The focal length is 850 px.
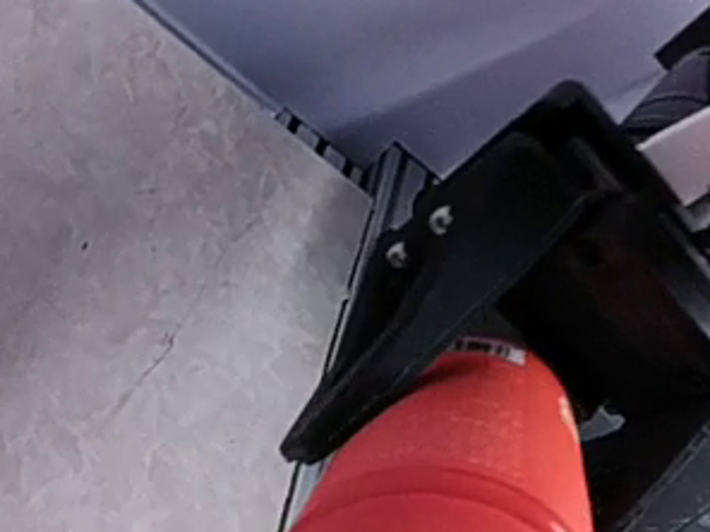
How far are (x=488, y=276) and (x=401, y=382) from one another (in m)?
0.028

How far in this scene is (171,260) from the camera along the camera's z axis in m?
0.504

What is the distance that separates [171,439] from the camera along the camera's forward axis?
0.438 m

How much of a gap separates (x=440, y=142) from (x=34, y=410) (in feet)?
1.494

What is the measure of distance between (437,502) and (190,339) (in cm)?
38.8

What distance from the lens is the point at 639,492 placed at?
0.547 feet

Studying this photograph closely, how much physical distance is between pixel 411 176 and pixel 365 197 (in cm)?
7.8

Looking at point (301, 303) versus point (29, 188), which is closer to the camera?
point (29, 188)

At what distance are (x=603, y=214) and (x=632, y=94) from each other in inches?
21.44

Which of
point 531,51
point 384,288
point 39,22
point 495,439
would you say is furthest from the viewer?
point 531,51

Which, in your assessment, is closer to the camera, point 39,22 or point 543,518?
point 543,518

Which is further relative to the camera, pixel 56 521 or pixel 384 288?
pixel 56 521

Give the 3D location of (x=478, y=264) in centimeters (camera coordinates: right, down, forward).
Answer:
(2.5, 0.0, 16.8)

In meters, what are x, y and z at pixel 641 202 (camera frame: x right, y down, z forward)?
(0.064, -0.014, 0.183)

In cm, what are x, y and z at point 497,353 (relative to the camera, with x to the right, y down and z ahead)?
(3.1, 1.9, 18.2)

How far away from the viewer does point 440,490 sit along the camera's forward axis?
0.371 feet

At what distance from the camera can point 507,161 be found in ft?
0.578

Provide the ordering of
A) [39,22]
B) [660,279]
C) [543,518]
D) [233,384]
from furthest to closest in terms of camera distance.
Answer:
[39,22] > [233,384] > [660,279] > [543,518]

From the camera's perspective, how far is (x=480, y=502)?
0.112m

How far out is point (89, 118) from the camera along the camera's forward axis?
0.519 metres

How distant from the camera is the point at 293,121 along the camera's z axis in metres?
0.705

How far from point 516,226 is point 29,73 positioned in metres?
0.423

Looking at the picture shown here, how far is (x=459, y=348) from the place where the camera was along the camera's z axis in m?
0.183
